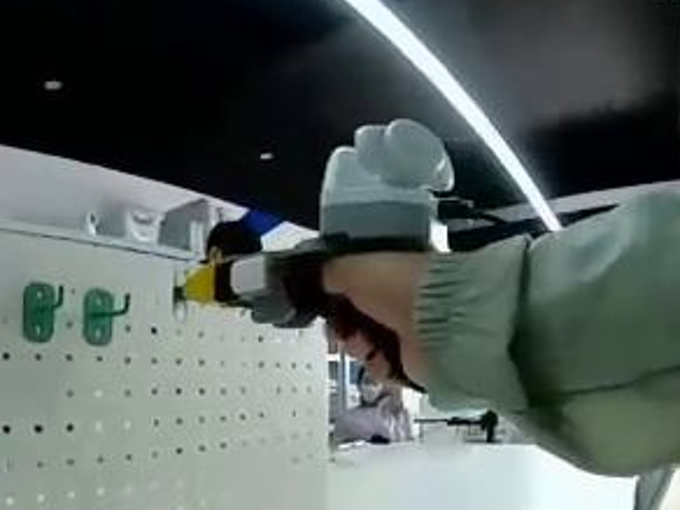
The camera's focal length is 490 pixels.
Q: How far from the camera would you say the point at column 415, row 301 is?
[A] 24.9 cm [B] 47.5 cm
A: [A] 24.9 cm
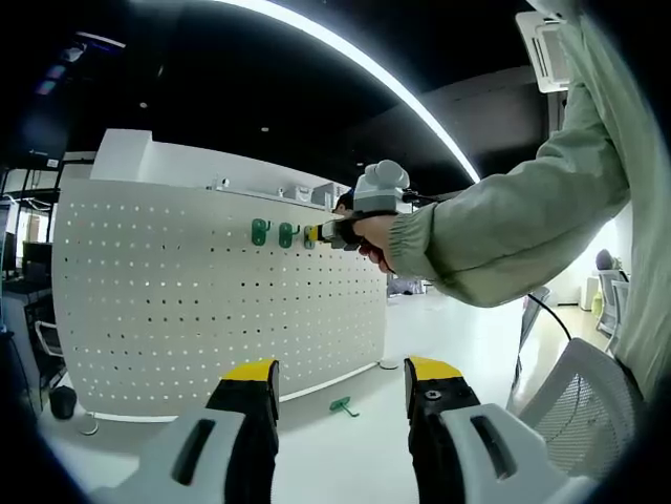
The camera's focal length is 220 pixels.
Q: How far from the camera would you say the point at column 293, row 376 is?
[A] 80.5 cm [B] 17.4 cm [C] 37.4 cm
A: [C] 37.4 cm
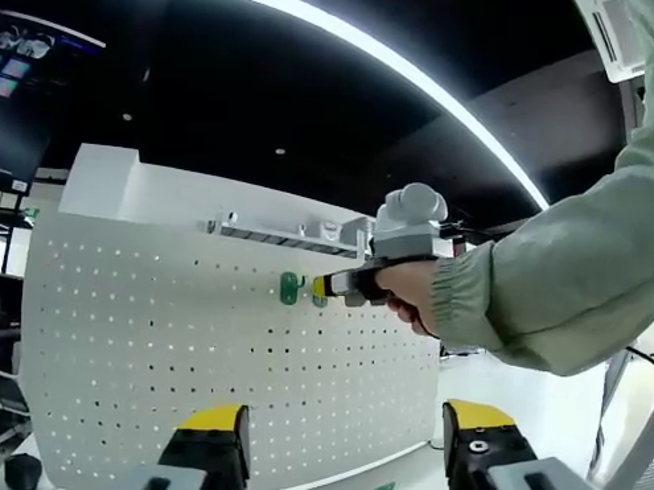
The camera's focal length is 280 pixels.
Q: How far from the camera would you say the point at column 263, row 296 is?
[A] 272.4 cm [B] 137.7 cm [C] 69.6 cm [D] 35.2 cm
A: [D] 35.2 cm
